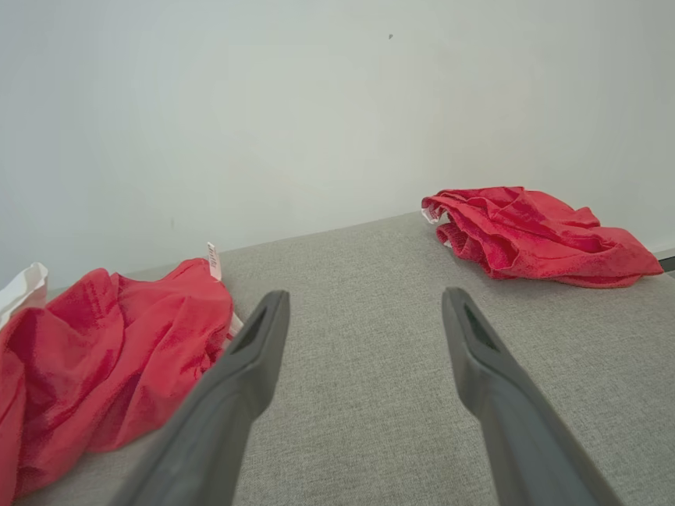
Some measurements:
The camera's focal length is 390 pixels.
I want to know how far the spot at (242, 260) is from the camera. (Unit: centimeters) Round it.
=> Roughly 43 centimeters from the viewpoint.
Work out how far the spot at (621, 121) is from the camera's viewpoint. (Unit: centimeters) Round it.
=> The spot at (621, 121) sits about 63 centimeters away.
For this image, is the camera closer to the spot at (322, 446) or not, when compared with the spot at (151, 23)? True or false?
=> True
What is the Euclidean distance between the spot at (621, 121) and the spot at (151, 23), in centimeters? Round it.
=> Looks like 73 centimeters.
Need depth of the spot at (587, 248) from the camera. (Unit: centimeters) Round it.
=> Estimated at 28 centimeters.
